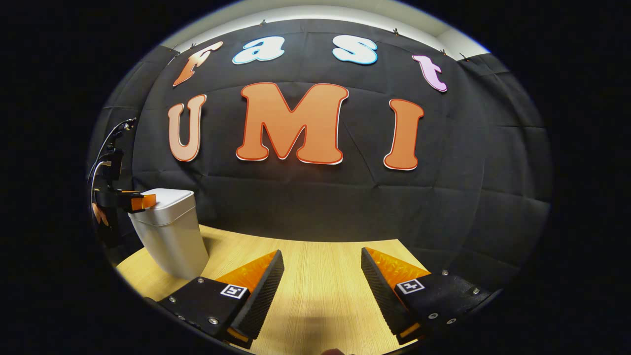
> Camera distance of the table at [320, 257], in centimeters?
about 54.9 cm
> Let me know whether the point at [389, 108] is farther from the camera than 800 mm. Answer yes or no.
no
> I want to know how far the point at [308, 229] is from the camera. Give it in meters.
about 0.630 m
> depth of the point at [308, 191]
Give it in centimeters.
about 57.2 cm
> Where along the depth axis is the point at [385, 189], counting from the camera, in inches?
about 22.7 in
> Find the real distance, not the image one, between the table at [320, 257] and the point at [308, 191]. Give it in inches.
about 11.7 in
